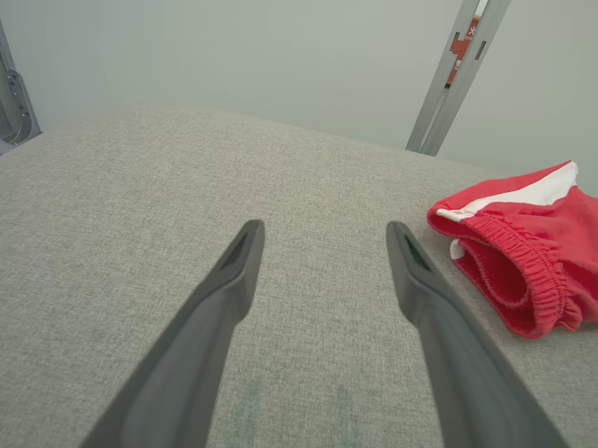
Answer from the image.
Input: Is the spot at (474, 89) more remote from the camera than the spot at (557, 212)?
Output: Yes.
Input: Can you see whether the spot at (387, 79) or the spot at (128, 347) is farther from the camera? Tell me briefly.
Output: Farther: the spot at (387, 79)
Input: distance from camera to the spot at (382, 421)? Tell me briefly.
Output: It's roughly 0.156m from the lens.
Input: Hey, which is nearer the camera, the spot at (476, 355) or the spot at (417, 402)? Tell me briefly.
Output: The spot at (476, 355), I think.
Input: The spot at (474, 89) from the spot at (557, 212), distance? Tell me briefly.
Output: It's about 0.452m.
